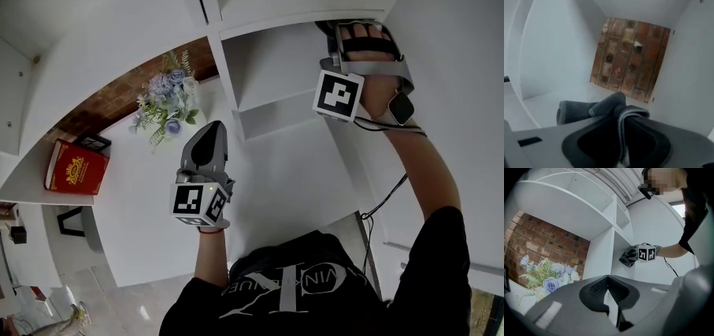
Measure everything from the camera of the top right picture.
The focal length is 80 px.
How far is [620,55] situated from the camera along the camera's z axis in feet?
1.134

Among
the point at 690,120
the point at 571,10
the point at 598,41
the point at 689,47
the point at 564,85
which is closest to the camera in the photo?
the point at 690,120

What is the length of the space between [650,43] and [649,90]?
196 millimetres

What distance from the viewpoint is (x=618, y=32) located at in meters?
0.325

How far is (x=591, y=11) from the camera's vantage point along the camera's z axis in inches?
7.48

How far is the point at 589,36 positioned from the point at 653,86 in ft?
0.992

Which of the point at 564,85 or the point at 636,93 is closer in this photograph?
the point at 564,85

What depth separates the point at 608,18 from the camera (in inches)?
12.91

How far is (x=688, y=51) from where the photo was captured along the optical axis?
7.2cm

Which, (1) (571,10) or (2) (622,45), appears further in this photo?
(2) (622,45)

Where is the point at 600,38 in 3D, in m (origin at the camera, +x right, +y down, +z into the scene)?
(-0.044, -0.214, 0.366)

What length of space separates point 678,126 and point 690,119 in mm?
17

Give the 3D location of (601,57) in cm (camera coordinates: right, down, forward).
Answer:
(-3.6, -12.3, 38.2)

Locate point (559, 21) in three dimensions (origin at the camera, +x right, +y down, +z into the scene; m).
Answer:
(-0.109, -0.127, 0.137)

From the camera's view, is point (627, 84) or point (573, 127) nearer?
point (573, 127)

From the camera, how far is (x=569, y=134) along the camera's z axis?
0.063m

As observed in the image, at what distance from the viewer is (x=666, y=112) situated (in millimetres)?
100

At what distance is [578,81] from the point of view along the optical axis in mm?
267

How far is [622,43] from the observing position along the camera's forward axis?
12.98 inches

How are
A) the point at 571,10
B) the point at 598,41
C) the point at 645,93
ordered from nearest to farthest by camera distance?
the point at 571,10, the point at 598,41, the point at 645,93

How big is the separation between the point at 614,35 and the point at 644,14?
183 millimetres

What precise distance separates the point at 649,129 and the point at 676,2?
0.218 metres

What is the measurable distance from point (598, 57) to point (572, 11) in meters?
0.250
